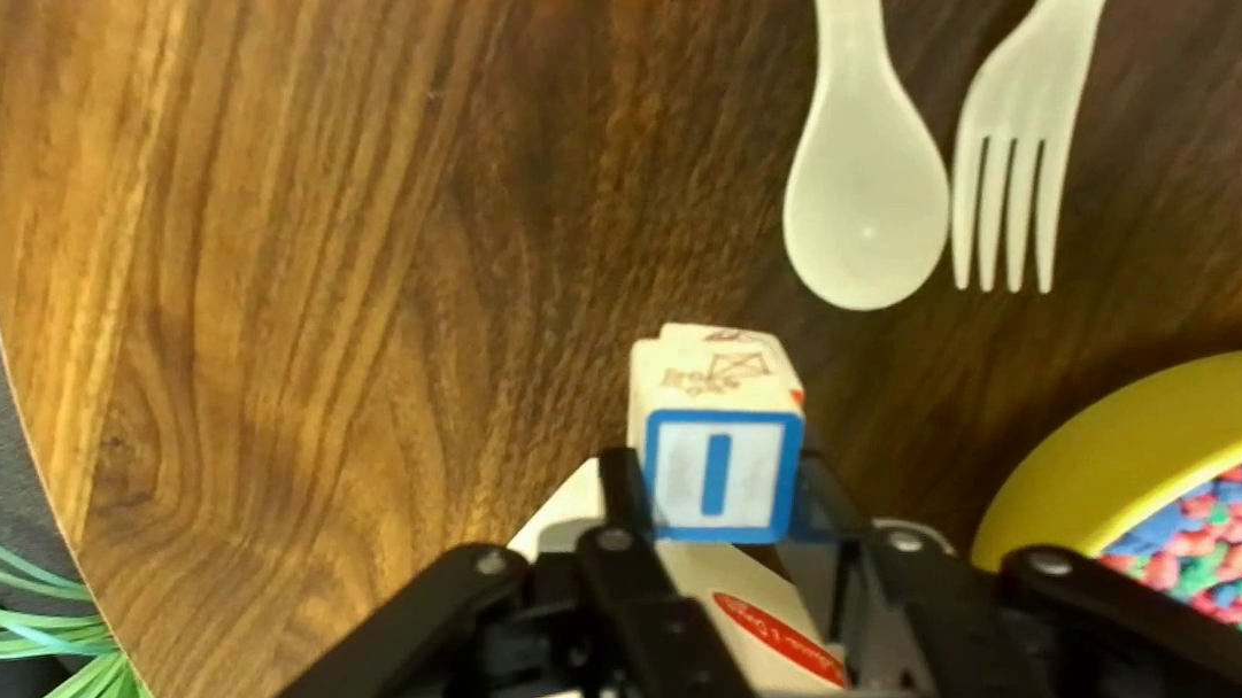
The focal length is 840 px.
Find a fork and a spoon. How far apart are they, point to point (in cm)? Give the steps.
Fork: at (1016, 124), depth: about 18.7 cm
Spoon: at (868, 176), depth: about 18.9 cm
Offset in the image plane: about 3.4 cm
Depth offset = 18.9 - 18.7 = 0.2 cm
Total distance = sqrt(offset in the image plane^2 + depth offset^2) = sqrt(3.4^2 + 0.2^2) = 3.4 cm
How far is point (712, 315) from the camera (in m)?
0.214
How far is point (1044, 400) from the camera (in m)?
0.225
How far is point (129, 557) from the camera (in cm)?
25.8
